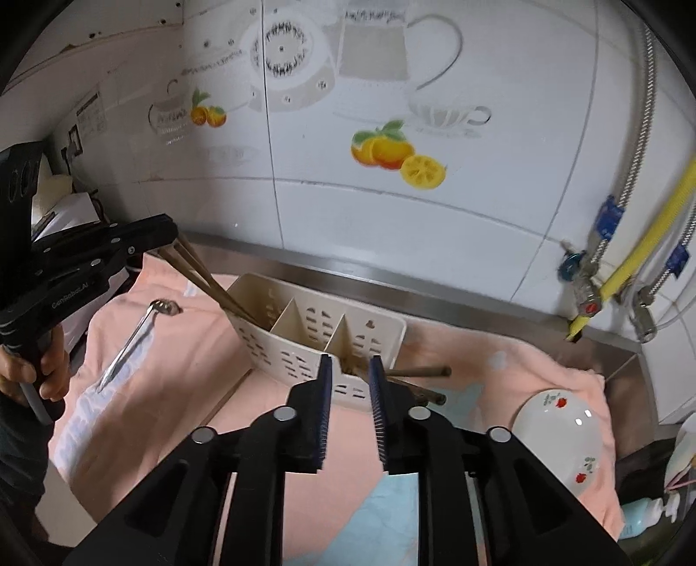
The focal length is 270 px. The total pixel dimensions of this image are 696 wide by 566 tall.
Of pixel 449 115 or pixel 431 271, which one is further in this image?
pixel 431 271

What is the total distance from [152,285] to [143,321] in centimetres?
10.1

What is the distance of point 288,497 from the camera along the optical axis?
24.9cm

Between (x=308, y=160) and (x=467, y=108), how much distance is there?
6.96 inches

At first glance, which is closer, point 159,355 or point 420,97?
point 420,97

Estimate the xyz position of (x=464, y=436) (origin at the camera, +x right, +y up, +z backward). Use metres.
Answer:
(0.037, -0.044, -0.070)

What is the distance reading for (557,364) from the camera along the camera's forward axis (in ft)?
1.00

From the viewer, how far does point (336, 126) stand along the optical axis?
0.23 m

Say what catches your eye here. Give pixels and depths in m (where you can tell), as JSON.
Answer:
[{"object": "white plastic utensil holder", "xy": [304, 343]}, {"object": "metal spoon", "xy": [134, 335], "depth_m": 0.373}]

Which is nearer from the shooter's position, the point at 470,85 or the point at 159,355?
the point at 470,85

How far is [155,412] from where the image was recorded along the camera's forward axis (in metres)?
0.30

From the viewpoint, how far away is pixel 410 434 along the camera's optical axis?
74 millimetres

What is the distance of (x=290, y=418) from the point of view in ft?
0.25

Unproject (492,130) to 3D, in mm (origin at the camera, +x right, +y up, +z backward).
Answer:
(134, 152, -185)

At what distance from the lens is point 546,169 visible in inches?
7.34

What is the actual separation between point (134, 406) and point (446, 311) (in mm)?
492

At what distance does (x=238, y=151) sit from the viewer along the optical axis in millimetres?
281

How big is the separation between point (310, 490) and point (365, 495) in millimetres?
66
